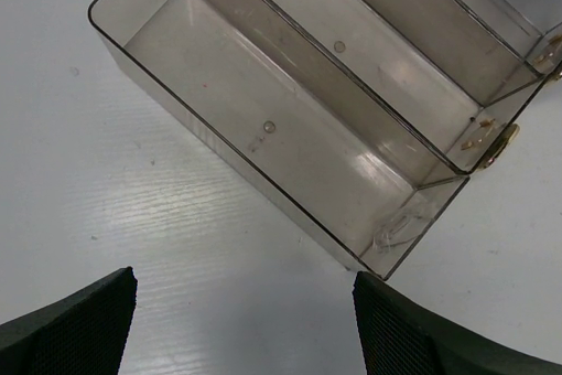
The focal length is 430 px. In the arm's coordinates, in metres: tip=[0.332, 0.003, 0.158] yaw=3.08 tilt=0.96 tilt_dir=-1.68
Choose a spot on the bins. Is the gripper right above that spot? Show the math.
Bins: pixel (349, 103)
Where the gripper would land: (237, 267)
Offset right in the image ≈ 0.072 m
Offset up in the image ≈ 0.110 m
Image right, in the arm's axes = (cos(yaw), sin(yaw)) = (cos(3.08), sin(3.08)) = (-0.998, 0.062)
Image up, in the arm's axes = (-sin(yaw), cos(yaw)) = (-0.062, -0.998)
Move = offset right * image right + offset up * image up = 0.072 * (-0.998, 0.062) + 0.110 * (-0.062, -0.998) = (-0.079, -0.105) m
Goal = tip + move = (0.332, 0.003) + (-0.079, -0.105) = (0.253, -0.102) m
Length of the move = sqrt((-0.079)^2 + (-0.105)^2) = 0.131 m
Lined up (within 0.02 m)? 0.131 >= 0.02, so no
